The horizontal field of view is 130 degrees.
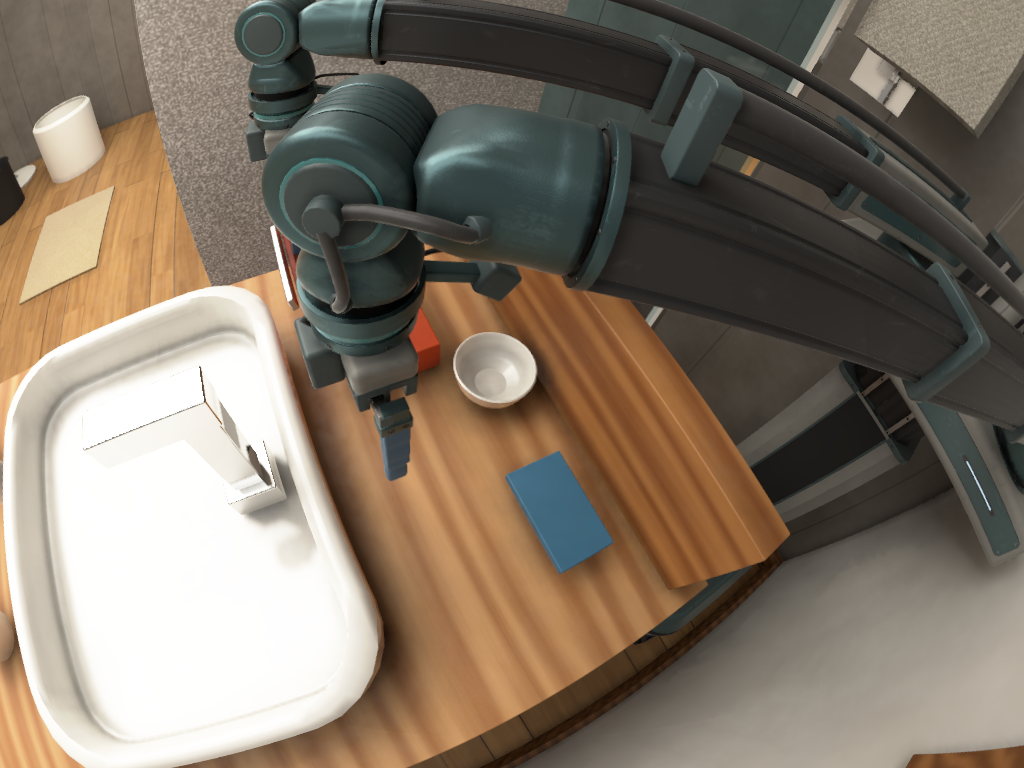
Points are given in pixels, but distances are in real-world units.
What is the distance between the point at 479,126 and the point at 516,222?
4.0 centimetres

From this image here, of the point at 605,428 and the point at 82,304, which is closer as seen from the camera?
the point at 605,428

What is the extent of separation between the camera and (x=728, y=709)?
0.682 m

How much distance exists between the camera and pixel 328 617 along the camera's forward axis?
0.400 meters

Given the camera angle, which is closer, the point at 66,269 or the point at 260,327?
the point at 260,327

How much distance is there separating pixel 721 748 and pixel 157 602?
2.925 ft

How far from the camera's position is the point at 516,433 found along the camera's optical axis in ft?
1.943

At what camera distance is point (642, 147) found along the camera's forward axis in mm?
166

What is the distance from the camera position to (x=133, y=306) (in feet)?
4.844

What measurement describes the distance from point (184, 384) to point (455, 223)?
0.273m

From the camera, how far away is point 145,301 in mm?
1503

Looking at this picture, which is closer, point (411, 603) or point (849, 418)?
point (411, 603)

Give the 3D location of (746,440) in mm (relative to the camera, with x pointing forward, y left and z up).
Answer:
(1105, -635, -153)

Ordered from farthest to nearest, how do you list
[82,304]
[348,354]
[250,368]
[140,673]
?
[82,304] → [250,368] → [140,673] → [348,354]

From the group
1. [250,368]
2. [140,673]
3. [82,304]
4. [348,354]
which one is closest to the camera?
[348,354]

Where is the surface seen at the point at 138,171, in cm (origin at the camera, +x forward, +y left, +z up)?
(193.2, 235.4, 133.9)

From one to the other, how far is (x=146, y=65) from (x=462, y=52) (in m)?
0.853

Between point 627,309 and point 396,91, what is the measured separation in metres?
0.378

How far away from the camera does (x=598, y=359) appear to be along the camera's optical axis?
50.2 centimetres

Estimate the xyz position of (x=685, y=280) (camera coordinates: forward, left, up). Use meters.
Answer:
(0.177, -0.073, 0.043)

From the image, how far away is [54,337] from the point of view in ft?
4.245

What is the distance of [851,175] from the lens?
0.138 metres

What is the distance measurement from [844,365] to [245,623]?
108.9 cm
